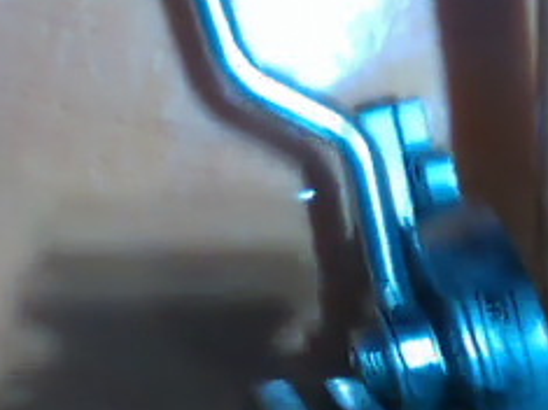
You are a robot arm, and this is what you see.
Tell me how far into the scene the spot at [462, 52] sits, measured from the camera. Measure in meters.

~0.380 m

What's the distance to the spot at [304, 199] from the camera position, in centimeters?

~38.0 cm

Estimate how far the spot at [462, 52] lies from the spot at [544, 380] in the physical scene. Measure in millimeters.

~136 mm

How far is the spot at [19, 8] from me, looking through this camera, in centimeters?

~36.8 cm

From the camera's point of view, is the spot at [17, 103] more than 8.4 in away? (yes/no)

Yes

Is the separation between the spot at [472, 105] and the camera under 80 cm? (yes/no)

Yes

